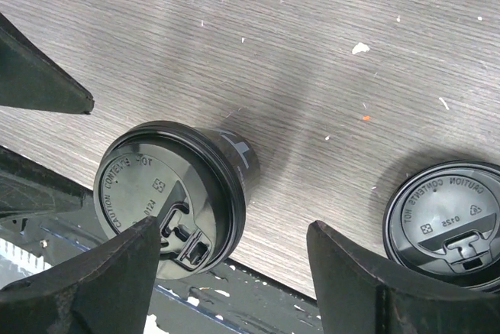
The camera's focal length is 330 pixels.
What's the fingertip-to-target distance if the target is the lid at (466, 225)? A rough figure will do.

17 centimeters

